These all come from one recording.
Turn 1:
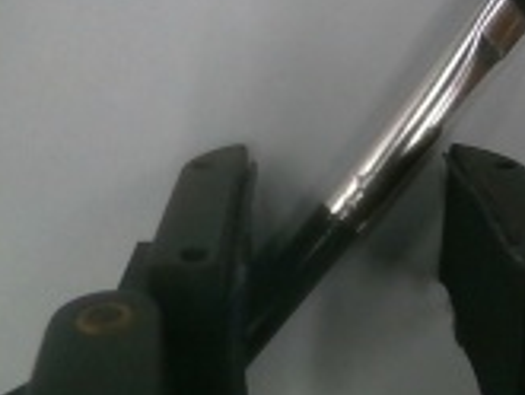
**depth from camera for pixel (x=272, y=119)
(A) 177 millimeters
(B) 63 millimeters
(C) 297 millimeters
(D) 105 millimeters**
D

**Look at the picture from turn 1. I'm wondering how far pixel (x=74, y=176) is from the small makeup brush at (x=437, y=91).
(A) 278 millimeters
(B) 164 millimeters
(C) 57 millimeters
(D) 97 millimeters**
C

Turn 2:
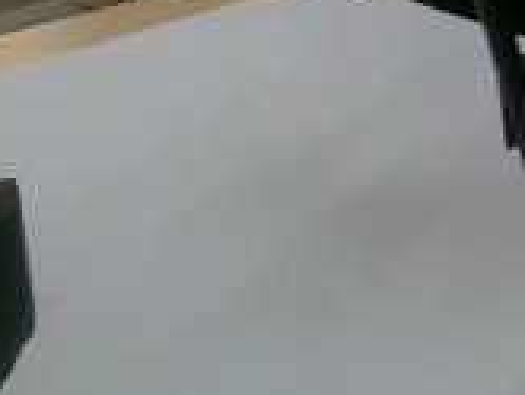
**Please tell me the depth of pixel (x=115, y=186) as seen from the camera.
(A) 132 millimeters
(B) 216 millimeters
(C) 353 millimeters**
C

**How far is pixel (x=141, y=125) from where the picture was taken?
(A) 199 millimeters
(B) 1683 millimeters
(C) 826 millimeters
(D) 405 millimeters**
D

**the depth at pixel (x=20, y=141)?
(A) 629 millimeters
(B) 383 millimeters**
B

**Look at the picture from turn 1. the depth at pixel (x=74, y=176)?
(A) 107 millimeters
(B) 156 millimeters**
A

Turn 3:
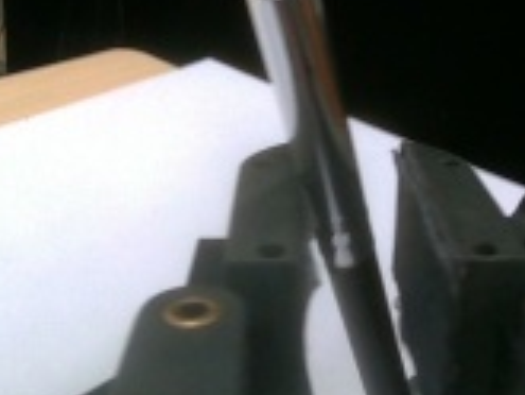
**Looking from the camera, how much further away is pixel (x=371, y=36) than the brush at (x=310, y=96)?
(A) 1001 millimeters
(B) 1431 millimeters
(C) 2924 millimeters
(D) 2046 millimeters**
A

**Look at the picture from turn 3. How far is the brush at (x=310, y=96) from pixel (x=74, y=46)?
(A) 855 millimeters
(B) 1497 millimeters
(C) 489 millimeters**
B

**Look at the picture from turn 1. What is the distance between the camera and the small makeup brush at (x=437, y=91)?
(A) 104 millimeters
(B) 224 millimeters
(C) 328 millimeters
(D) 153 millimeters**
A

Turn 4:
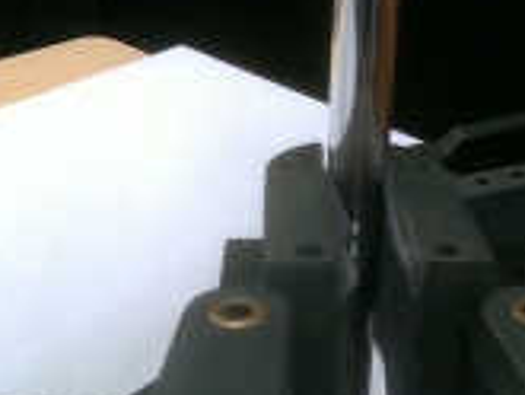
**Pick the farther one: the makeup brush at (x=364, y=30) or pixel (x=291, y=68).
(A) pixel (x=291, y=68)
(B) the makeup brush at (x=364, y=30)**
A

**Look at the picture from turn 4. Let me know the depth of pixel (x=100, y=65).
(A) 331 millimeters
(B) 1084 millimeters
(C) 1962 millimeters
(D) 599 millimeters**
D

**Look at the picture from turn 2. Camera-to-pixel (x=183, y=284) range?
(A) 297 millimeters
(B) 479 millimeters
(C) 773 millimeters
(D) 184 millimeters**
A

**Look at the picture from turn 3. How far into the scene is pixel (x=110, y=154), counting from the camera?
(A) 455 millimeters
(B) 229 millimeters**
A

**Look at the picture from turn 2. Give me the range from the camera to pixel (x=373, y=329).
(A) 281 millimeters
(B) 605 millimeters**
A

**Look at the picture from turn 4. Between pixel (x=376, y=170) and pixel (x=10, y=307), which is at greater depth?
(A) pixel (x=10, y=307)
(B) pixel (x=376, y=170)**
A

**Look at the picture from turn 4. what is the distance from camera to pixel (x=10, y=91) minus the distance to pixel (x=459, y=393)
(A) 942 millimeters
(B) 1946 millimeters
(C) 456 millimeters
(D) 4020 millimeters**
C

